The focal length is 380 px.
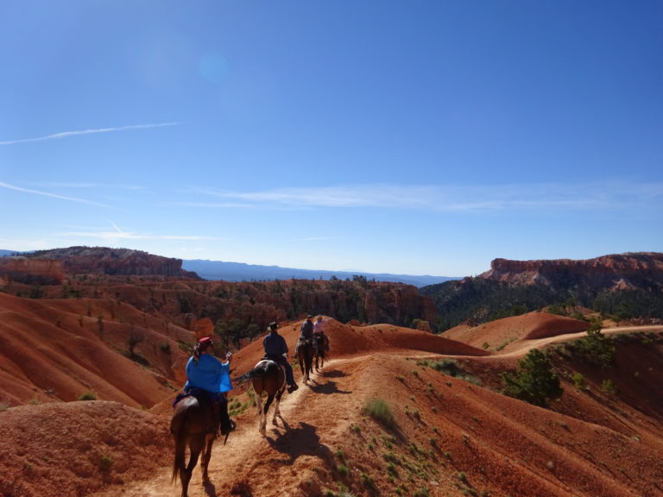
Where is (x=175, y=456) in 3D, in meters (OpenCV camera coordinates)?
(-2.63, 3.52, 6.41)

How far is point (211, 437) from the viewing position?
24.6 ft

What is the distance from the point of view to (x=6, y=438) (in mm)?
7070

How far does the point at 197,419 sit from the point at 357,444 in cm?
420

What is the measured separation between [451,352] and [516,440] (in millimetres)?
19064

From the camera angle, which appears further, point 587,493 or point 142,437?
point 587,493

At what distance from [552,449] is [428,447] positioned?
8.13m

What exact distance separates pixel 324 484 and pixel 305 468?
51 centimetres

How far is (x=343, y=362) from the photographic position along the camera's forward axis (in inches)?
797

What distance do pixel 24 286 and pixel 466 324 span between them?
266 feet

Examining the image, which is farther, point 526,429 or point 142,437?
point 526,429

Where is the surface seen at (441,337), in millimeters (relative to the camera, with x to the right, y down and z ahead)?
(10293, 8356, 35438)

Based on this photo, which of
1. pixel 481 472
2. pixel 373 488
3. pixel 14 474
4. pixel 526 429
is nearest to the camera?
pixel 14 474

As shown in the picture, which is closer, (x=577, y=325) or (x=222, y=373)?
(x=222, y=373)

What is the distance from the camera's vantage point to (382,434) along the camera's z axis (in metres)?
10.4

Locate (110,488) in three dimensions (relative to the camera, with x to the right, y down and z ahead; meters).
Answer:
(-4.21, 4.58, 7.23)

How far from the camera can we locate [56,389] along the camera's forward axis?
29594mm

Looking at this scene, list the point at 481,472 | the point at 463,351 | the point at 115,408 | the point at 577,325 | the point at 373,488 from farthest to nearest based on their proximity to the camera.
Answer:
1. the point at 577,325
2. the point at 463,351
3. the point at 481,472
4. the point at 115,408
5. the point at 373,488

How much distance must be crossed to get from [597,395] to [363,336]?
20.8 m

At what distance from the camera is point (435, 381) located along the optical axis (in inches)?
732

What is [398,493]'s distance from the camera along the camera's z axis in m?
8.02

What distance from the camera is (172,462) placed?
8.67m

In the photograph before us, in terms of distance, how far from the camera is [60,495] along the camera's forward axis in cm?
656
